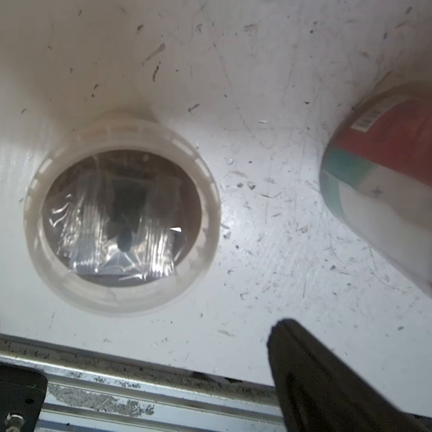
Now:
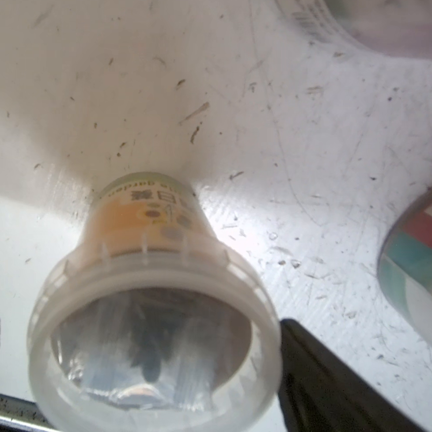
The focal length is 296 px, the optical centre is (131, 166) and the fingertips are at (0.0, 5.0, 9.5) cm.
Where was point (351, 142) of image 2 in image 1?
[285, 72]
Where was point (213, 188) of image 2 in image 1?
[175, 121]
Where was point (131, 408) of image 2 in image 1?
[112, 283]
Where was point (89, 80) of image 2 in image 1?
[63, 30]
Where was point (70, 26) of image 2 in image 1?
out of view
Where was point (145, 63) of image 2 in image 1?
[109, 12]
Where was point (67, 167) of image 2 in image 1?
[49, 110]
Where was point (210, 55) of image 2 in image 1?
[162, 2]
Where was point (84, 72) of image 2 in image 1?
[58, 23]
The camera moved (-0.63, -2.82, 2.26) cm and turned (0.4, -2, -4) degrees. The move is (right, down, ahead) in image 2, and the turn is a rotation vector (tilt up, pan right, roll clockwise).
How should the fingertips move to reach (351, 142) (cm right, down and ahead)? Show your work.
Same point in image 1: (285, 72)
Lens distortion: small, but non-square pixels can throw off triangulation
Depth ~ 12.2 cm
Right of the camera = (x - centre x) * depth / focal length = (351 - 131) * 12.2 / 296 = 9.1 cm
Down from the camera = (y - centre y) * depth / focal length = (142 - 166) * 12.2 / 296 = -1.0 cm
Offset = (right, down, depth) - fingertips = (9.1, -1.0, 12.2) - (0.0, 5.0, 9.5) = (9.1, -6.0, 2.7) cm
Between the fingers? no
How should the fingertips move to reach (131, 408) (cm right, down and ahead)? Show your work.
Same point in image 1: (112, 283)
Lens distortion: small
Without the rotation = (112, 283) rotated by (-0.4, 2, 4) degrees = (114, 284)
Parallax in y = 284 - 408 = -124 px
Pixels from centre = 284 - 166 = 118 px
Depth = (focal length * move down - pixels from centre * move ahead) / parallax = (296 * (-2.82) - 118 * 2.26) / (-124) = (-834.72 - 266.68) / (-124) = -1101.4 / (-124) = 8.9 cm
Right of the camera ~ 0.0 cm
Down from the camera ~ 6.8 cm
Offset = (right, down, depth) - fingertips = (0.0, 6.8, 8.9) - (0.0, 5.0, 9.5) = (0.0, 1.8, -0.6) cm
Between the fingers? maybe
